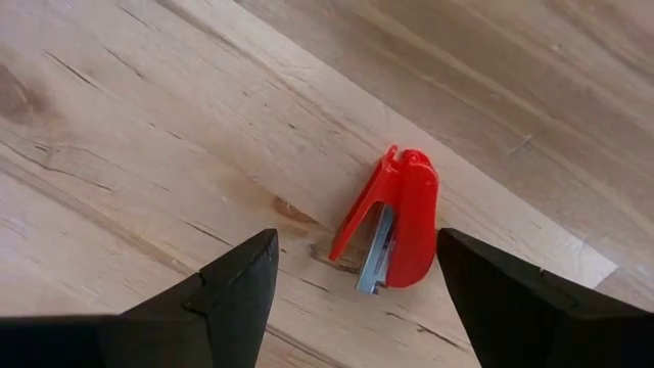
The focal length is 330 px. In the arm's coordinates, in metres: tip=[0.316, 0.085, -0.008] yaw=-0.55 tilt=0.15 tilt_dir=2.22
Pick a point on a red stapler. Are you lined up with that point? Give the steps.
Red stapler: at (401, 220)
Where the gripper would land: (364, 235)
Offset right in the image ~ 0.012 m
Offset up in the image ~ 0.007 m
Image right, in the arm's axes = (cos(yaw), sin(yaw)) = (cos(-0.55), sin(-0.55)) = (0.853, -0.523)
Image up, in the arm's axes = (-sin(yaw), cos(yaw)) = (0.523, 0.853)
Move = offset right * image right + offset up * image up = 0.012 * (0.853, -0.523) + 0.007 * (0.523, 0.853) = (0.014, 0.000) m
Goal = tip + move = (0.316, 0.085) + (0.014, 0.000) = (0.330, 0.085) m
Length of the move = sqrt(0.014**2 + 0.000**2) = 0.014 m
Lined up (within 0.02 m)? 0.014 < 0.02, so yes
